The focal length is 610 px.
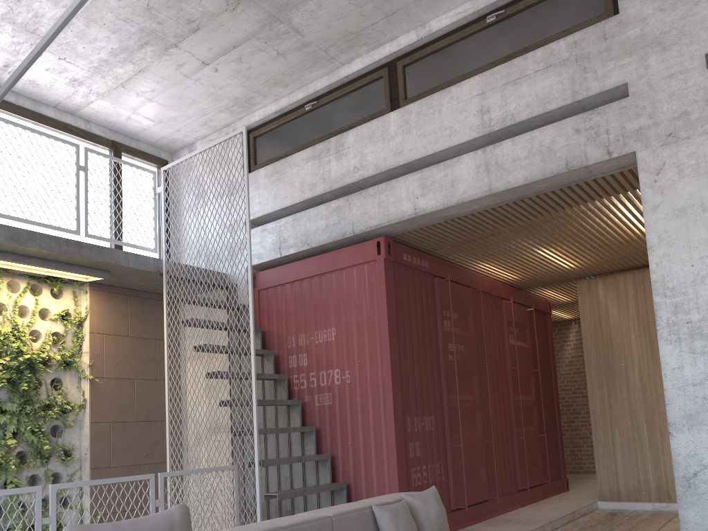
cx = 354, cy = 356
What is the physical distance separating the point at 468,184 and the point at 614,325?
402 cm

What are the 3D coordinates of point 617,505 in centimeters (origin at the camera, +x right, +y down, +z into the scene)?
(354, 199, 815)

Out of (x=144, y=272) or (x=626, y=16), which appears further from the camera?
(x=144, y=272)

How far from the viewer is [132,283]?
700 cm

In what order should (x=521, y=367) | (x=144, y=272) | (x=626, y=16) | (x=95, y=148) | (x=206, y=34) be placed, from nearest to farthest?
(x=626, y=16)
(x=206, y=34)
(x=144, y=272)
(x=95, y=148)
(x=521, y=367)

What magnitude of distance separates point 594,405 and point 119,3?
732cm

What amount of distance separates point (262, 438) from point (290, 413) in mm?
517

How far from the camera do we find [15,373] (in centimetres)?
612

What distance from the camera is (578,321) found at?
12.6 metres

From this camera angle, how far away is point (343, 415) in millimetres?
6332

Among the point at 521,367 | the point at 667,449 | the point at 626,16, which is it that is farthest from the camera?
the point at 521,367

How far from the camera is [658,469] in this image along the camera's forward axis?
7.92 meters

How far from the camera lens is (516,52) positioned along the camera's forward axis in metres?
5.35

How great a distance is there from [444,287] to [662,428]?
11.6 ft

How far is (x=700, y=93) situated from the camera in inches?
172

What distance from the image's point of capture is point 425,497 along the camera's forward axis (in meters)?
4.10

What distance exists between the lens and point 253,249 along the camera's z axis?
7155mm

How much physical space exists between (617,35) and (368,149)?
7.96ft

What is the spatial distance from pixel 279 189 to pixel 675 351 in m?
4.50

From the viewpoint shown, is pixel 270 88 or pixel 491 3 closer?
pixel 491 3

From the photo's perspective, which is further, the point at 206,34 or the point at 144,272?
the point at 144,272

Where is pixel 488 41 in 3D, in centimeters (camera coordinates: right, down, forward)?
(123, -289, 556)

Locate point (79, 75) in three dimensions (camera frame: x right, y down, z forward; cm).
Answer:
(-289, -296, 638)
